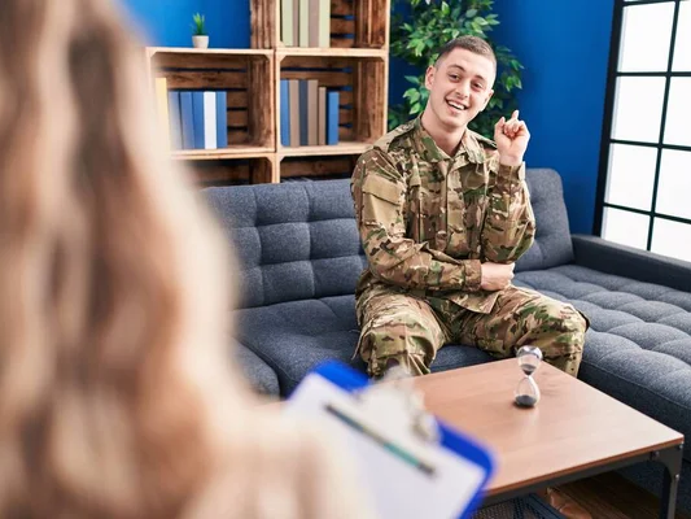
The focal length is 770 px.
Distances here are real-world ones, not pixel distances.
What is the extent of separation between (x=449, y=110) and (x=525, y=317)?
0.66 metres

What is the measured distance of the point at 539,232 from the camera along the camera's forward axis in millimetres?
3117

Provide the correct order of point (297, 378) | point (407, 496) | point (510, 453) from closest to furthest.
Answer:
point (407, 496) < point (510, 453) < point (297, 378)

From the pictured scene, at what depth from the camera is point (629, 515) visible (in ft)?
6.83

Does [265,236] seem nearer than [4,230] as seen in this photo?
No

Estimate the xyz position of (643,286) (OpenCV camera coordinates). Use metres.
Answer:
(1.10, 0.10, 2.83)

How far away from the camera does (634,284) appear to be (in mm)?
2851

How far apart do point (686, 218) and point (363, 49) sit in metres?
1.57

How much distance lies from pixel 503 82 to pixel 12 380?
362 centimetres

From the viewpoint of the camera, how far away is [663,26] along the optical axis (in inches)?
127

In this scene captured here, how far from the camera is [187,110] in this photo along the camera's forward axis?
3.21m

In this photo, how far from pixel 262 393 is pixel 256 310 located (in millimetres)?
544

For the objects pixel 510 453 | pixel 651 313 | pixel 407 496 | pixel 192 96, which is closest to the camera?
pixel 407 496

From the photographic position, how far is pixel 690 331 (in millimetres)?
2353

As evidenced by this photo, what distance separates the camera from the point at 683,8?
3.15 metres

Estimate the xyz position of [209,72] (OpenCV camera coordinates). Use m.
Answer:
(-0.61, -0.84, 3.45)

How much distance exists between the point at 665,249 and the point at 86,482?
3.35 meters

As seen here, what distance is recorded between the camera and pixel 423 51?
11.9 ft

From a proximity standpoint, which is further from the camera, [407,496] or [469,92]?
[469,92]

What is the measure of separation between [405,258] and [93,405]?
1.90 metres

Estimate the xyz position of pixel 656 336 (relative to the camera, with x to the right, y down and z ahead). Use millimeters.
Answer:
(932, 231, 2295)

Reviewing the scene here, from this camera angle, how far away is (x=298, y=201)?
2.66 m

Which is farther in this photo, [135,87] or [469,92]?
[469,92]
